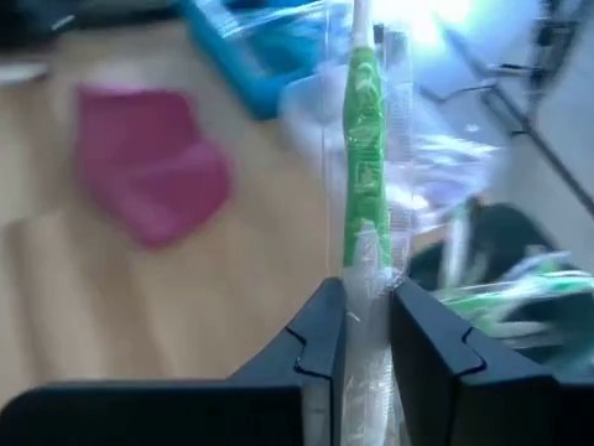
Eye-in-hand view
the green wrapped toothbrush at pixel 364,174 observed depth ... 4.0 inches
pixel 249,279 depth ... 14.2 inches
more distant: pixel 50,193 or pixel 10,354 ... pixel 50,193
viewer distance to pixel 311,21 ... 16.8 inches
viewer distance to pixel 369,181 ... 4.0 inches
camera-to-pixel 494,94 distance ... 71.4 inches
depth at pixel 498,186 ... 61.8 inches
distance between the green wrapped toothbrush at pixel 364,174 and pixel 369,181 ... 0.1 inches
